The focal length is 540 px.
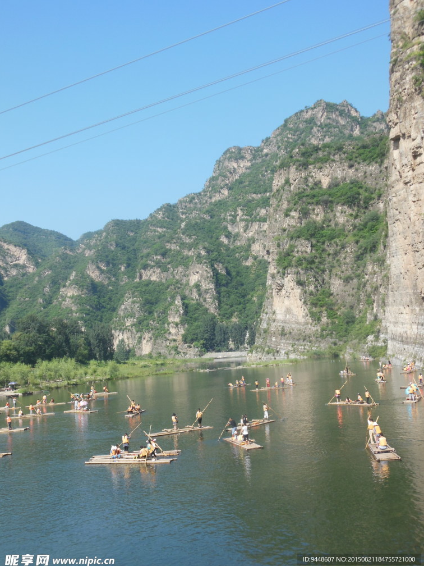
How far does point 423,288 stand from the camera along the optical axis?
198 feet

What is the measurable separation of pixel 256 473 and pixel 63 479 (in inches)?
441

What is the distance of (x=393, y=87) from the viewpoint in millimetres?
67773

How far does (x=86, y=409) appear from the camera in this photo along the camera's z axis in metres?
60.0

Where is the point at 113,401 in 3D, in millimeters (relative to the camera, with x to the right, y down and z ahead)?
(-12795, 15261, 69425)

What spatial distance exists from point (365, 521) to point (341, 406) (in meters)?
27.0

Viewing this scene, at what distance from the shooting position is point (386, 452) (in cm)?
2868

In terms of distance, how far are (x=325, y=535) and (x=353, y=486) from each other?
532cm

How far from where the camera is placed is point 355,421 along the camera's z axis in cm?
3939

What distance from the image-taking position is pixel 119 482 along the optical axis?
96.8ft

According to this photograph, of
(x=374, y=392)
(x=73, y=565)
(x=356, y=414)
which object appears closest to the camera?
(x=73, y=565)

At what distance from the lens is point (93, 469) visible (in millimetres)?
32743

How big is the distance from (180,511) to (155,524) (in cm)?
149

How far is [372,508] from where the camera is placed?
2185 cm

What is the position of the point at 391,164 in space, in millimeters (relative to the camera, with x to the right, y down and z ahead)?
(23929, -15790, 71524)

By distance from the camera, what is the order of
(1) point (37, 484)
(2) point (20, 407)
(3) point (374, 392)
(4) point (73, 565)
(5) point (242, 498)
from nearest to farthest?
(4) point (73, 565), (5) point (242, 498), (1) point (37, 484), (3) point (374, 392), (2) point (20, 407)

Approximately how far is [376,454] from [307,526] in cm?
923

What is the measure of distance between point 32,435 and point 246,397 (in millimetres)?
23929

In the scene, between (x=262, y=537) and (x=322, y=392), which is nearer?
(x=262, y=537)

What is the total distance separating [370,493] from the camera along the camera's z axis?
77.1ft

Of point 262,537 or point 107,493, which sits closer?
point 262,537

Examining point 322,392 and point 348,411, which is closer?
point 348,411

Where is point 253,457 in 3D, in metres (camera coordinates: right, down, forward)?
(2.43, 10.32, 31.72)
